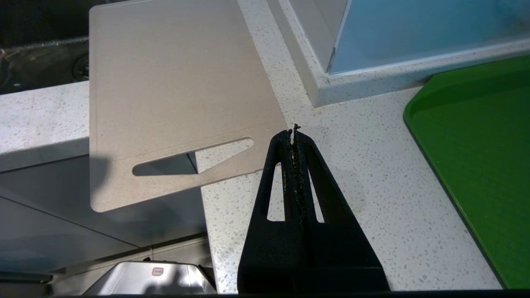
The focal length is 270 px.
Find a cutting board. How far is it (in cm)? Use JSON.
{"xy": [183, 98], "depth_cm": 37.0}
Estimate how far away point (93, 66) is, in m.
0.402
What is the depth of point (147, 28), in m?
0.440
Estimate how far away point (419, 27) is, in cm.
30.8
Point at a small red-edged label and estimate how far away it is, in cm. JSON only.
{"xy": [157, 270], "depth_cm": 87.1}
